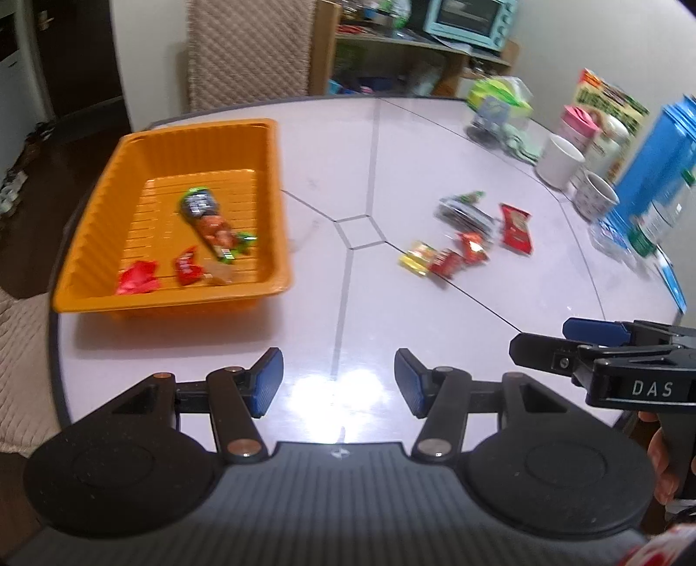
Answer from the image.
From where the picture was taken, the green tissue pack at (500, 93) is about 24 inches away.
The z-distance from the camera to the larger red packet at (515, 229) is 15 inches.
Comparing the orange basket at (108, 244) with the teal oven at (472, 20), the nearer to the camera is the orange basket.
The segment joining the silver bag at (465, 213) and point (412, 232) has a length of 3 inches.
In this image, the depth of the yellow packet at (417, 258) is roughly 14 inches.
The silver bag at (465, 213) lies at roughly 15 inches from the camera.
The pink-lidded cup at (580, 124) sits 19 inches from the camera.
From the yellow packet at (417, 258) to the orange basket at (108, 244) it is 14 inches.
